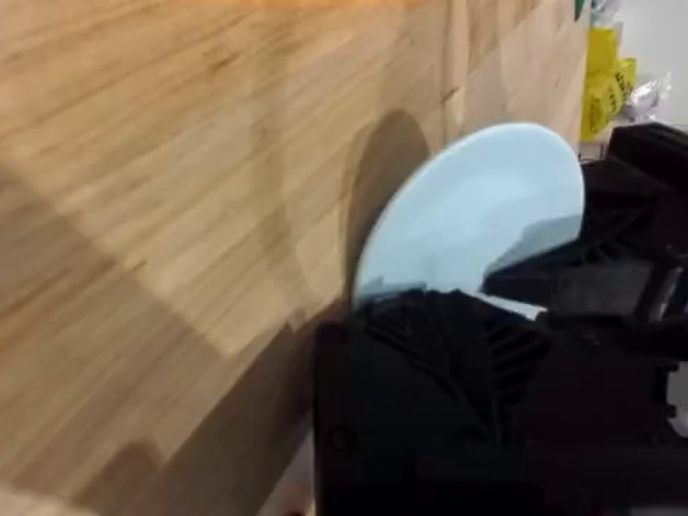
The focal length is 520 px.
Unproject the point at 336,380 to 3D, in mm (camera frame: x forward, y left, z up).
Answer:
(141, 2, -33)

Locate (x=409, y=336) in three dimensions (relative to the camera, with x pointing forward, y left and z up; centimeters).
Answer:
(16.4, -2.0, -2.4)

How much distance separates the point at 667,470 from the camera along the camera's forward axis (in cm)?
10.9

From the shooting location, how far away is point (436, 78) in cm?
24.6

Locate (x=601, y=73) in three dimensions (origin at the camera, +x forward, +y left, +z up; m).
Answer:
(1.897, -0.887, 0.638)

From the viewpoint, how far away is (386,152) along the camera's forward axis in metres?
0.20

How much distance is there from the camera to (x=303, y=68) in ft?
0.48

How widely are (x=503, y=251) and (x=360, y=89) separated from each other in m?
0.09

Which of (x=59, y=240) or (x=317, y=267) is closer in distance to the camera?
(x=59, y=240)

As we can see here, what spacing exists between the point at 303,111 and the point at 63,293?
0.09 m

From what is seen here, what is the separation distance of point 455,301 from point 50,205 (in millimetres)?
128

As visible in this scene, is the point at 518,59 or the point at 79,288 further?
the point at 518,59

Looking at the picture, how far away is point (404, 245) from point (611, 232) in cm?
10.5

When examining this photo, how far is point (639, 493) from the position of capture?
0.10 meters

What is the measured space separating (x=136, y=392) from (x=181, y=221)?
3.7cm

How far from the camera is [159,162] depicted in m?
0.10

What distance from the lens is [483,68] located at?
1.052 ft

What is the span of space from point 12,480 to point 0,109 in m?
0.06

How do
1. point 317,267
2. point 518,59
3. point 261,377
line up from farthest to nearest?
point 518,59 → point 317,267 → point 261,377

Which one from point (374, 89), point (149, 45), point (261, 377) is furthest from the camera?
point (374, 89)

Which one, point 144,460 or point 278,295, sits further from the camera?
point 278,295

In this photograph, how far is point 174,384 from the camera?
0.373 ft

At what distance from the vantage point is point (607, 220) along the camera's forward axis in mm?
247
